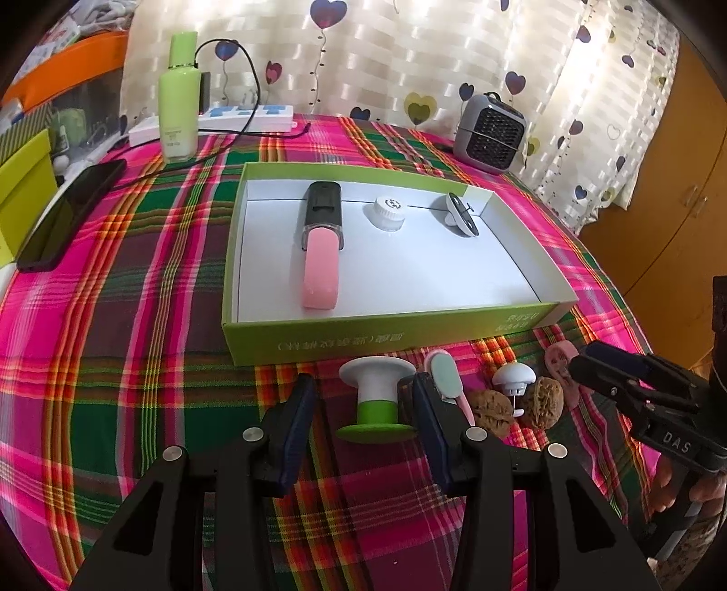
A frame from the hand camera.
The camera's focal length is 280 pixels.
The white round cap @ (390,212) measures 2.5 centimetres across.
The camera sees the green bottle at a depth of 20.5 centimetres.
